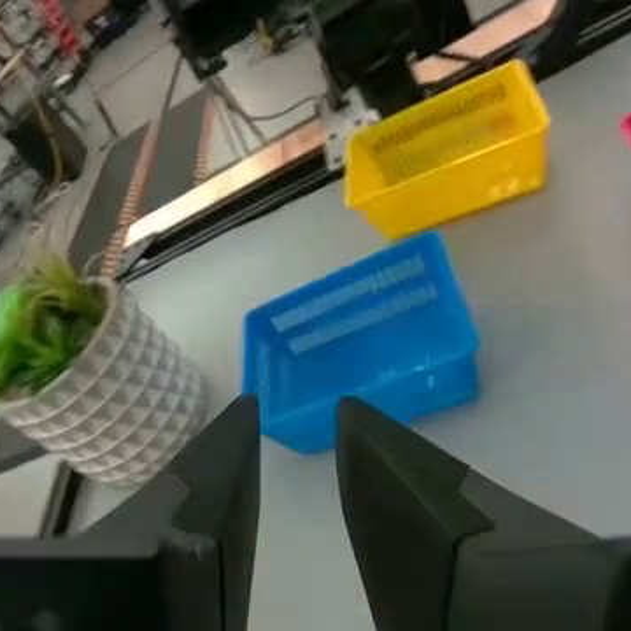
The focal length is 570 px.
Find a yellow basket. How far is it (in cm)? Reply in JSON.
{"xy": [426, 181], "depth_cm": 43.1}
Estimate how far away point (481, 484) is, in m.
0.069
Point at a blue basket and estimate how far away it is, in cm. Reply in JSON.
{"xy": [368, 335], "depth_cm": 42.4}
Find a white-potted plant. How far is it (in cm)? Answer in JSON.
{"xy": [95, 386], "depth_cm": 39.7}
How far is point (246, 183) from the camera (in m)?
0.687
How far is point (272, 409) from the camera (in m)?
0.398
